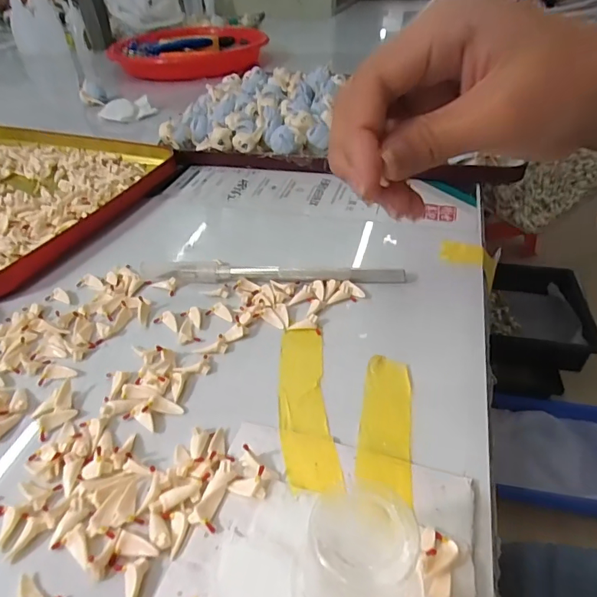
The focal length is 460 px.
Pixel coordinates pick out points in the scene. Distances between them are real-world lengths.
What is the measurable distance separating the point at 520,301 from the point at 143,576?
126.1 centimetres

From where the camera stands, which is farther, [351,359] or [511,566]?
[511,566]

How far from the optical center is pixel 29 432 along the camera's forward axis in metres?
0.192

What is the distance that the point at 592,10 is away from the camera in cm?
104.3

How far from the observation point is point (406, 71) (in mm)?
171

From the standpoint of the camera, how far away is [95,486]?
0.167 m

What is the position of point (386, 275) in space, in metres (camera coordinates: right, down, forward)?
(0.048, -0.012, 0.255)

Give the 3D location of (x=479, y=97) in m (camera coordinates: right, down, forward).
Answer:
(0.067, -0.074, 0.172)

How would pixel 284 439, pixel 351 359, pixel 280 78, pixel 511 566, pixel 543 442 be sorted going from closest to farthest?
pixel 284 439 < pixel 351 359 < pixel 511 566 < pixel 280 78 < pixel 543 442

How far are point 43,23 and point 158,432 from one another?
831 mm

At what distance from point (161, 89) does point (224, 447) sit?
55.9 cm

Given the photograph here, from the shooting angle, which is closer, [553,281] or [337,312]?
[337,312]

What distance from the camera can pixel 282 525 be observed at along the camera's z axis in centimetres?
15.2

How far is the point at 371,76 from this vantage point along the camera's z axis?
6.71 inches

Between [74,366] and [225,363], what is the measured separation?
0.071 meters

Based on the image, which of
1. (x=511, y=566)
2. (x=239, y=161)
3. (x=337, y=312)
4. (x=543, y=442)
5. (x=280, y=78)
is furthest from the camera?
(x=543, y=442)

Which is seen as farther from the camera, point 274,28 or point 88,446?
point 274,28

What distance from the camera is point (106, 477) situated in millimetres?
171

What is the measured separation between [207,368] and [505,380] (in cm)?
99.8

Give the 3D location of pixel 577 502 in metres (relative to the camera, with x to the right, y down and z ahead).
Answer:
(0.529, 0.387, 0.880)

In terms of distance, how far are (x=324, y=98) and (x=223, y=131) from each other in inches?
4.72

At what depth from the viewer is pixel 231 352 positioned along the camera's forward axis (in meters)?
0.222

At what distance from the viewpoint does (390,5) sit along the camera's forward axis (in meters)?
1.142
